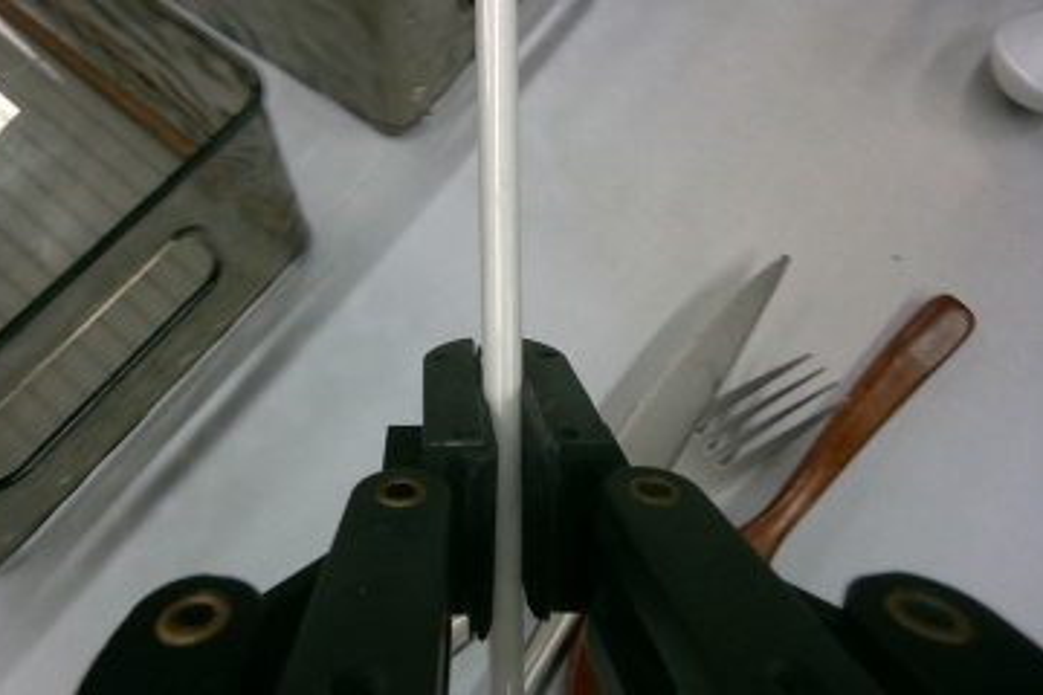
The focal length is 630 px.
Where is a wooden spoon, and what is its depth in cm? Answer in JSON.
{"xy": [934, 331], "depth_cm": 20.1}
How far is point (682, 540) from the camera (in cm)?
6.2
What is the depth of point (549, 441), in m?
0.079
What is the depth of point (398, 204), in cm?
22.2
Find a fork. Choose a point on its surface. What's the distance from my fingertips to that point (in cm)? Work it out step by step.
Where the fingertips would meet: pixel (490, 390), depth ~ 11.4 cm
Fork: pixel (760, 418), depth ~ 20.1 cm
Forward = object depth - fingertip depth = 20.1 - 11.4 = 8.7 cm
Right of the fingertips ~ 9.4 cm
Down from the fingertips ~ 1.5 cm
Distance = sqrt(forward**2 + right**2 + down**2) = sqrt(8.7**2 + 9.4**2 + 1.5**2) = 12.9 cm
